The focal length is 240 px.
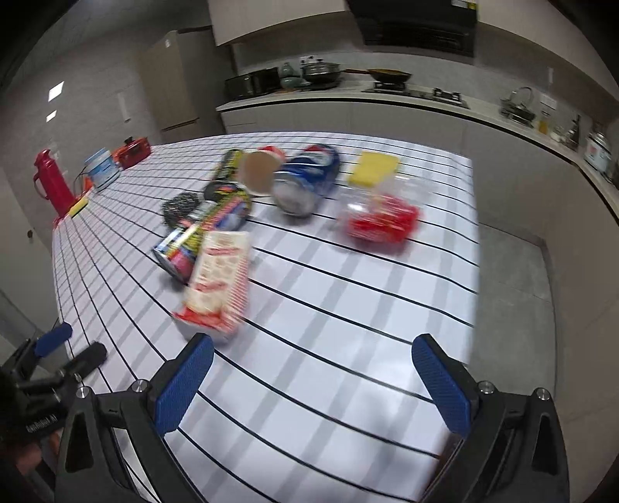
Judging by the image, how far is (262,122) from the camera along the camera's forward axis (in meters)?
1.74

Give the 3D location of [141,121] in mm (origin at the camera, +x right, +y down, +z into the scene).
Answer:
(-1993, -1703, 1848)

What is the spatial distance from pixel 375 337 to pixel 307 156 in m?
0.22

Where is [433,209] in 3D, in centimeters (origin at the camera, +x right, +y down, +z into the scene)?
(16.0, -7.6, 27.8)

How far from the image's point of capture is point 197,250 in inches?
9.01

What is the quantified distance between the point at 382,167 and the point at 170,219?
1.017 feet

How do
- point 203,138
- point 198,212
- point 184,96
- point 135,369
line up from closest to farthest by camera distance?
1. point 135,369
2. point 198,212
3. point 203,138
4. point 184,96

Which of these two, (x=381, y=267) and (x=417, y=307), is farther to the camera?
(x=381, y=267)

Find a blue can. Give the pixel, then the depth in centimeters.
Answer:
[306, 180], 24.9 centimeters

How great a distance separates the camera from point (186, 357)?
84 mm

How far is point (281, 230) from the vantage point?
11.02 inches

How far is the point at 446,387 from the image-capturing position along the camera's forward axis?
0.07 metres

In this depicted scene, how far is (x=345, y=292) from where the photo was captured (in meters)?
0.21

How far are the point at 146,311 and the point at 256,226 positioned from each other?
173mm

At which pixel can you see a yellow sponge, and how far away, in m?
(373, 168), 0.312 m

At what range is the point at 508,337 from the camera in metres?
0.91

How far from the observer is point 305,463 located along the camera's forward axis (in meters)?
0.12

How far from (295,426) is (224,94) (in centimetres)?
275.3

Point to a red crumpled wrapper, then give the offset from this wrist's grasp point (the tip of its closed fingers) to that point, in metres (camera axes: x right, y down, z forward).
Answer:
(381, 217), offset (0.065, -0.084, 0.089)

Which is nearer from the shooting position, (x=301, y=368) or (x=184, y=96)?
(x=301, y=368)
